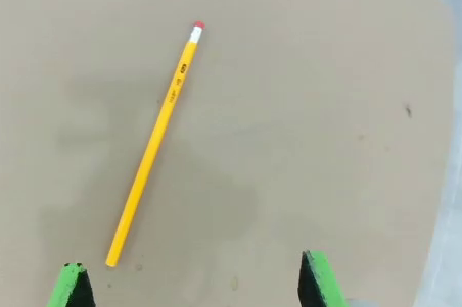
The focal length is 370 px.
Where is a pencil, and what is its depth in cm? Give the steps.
Location: (152, 148)
Endpoints: (109, 266), (199, 22)
Apparent size = √((199 - 109)² + (266 - 22)²) = 260 px
Actual size ≈ 19.0 cm
Distance from the camera = focal length × actual size / apparent size = 370 × 19.0 / 260 = 27.0 cm
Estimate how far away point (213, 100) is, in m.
0.266
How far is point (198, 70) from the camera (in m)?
0.261
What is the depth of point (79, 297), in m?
0.122
